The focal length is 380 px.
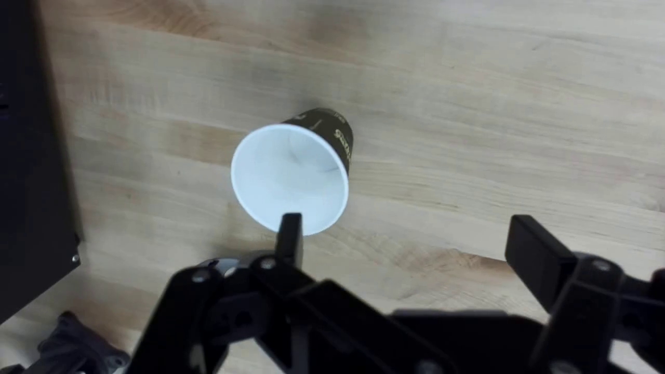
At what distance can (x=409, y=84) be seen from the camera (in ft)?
1.09

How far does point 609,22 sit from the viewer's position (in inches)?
11.24

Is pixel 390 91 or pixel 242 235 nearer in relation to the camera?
pixel 390 91

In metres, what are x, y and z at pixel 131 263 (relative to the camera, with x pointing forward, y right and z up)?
(0.502, -0.268, -0.099)

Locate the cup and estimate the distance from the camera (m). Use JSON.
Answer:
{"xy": [288, 176], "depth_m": 0.351}

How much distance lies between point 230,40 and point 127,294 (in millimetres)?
387

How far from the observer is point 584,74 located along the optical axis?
0.993 ft

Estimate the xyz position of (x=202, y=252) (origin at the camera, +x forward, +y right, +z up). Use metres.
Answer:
(0.467, -0.162, -0.079)

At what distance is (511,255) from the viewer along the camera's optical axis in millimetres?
153

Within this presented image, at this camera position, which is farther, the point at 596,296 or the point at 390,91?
the point at 390,91

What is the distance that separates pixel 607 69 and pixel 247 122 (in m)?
0.31

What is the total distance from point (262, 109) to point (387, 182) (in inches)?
5.60

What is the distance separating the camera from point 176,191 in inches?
17.14

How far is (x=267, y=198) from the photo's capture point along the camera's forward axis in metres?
0.31

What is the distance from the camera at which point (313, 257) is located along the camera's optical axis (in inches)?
17.12

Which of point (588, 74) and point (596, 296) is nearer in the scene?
point (596, 296)

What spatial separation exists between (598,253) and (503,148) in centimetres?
14.1

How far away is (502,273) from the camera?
15.48 inches
